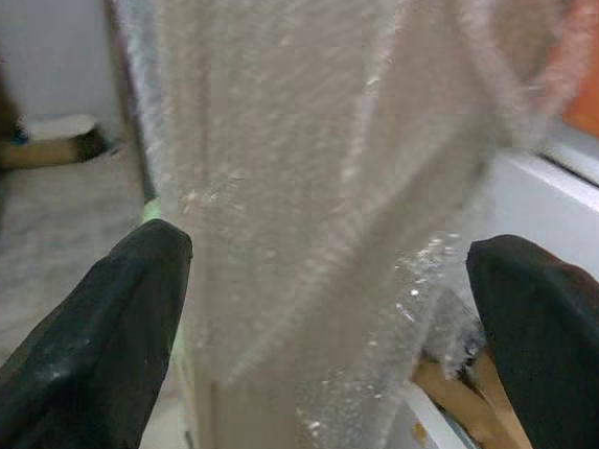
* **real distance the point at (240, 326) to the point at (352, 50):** 20.5 cm
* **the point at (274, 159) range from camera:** 24.3 cm
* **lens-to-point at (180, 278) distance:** 9.3 cm
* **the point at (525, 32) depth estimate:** 25.0 cm
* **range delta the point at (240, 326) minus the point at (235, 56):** 10.8 cm
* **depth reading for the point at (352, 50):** 21.7 cm
